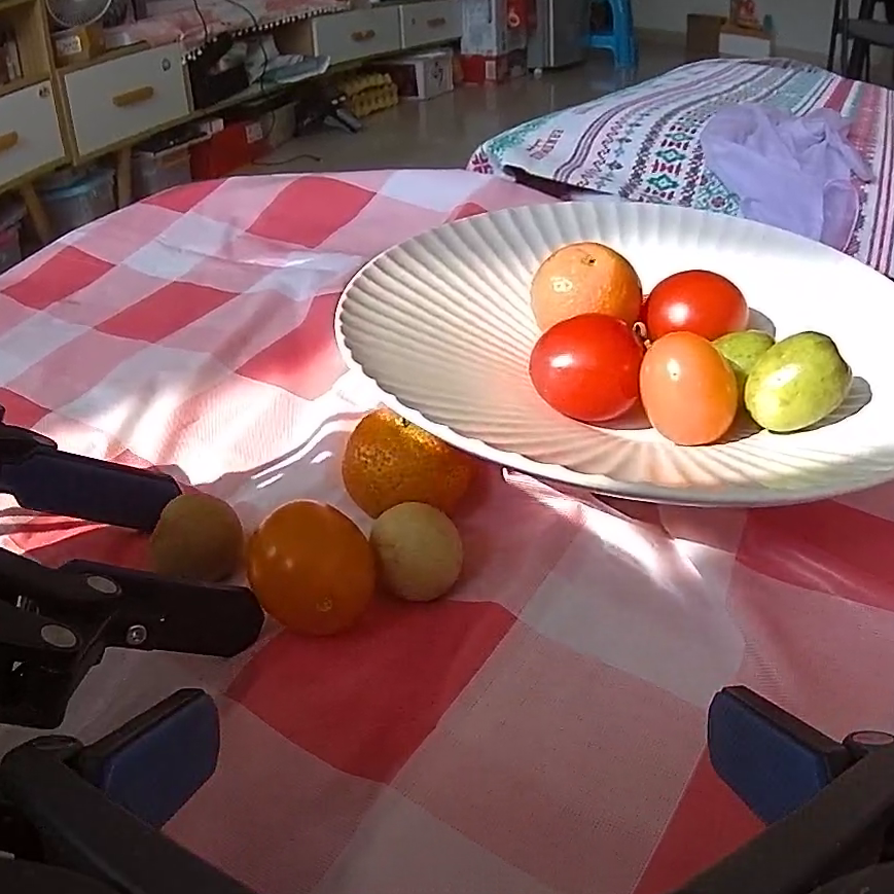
In a top-bottom mirrored copy of this photo, which side shows the oval green lime-like fruit @ (803, 376), right or left?

right

Which side of the orange fruit @ (392, 460), right or left in the camera view, faces away from the oval green lime-like fruit @ (803, 376)?

left

